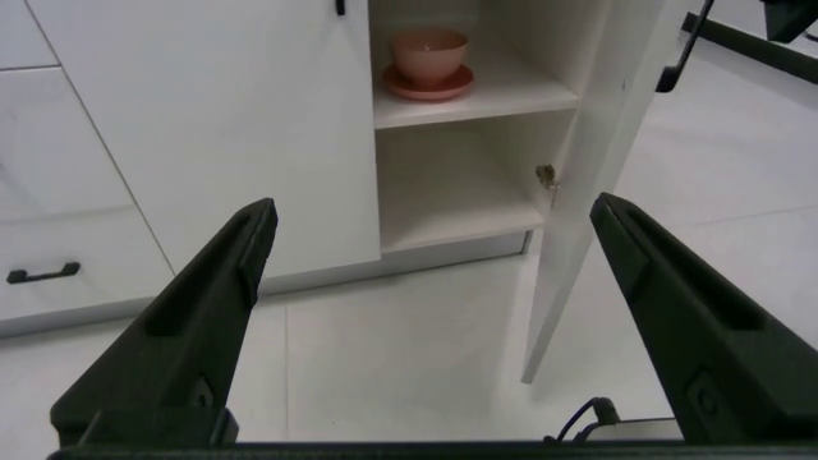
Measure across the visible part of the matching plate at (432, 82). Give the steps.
True size ≈ 14.9 cm
Edge pixels: (385, 84), (472, 82)
Apparent size = √((472 - 385)² + (84 - 82)²) = 87 px
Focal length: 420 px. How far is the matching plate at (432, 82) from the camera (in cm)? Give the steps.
Depth = focal length · true size / apparent size = 420 · 14.9 / 87 = 71.9 cm
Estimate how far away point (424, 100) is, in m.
0.71
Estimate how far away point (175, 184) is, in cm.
63.8
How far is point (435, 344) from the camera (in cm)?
81.4
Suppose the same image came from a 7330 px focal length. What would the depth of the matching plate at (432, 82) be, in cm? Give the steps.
Depth = focal length · true size / apparent size = 7330 · 14.9 / 87 = 1255.4 cm
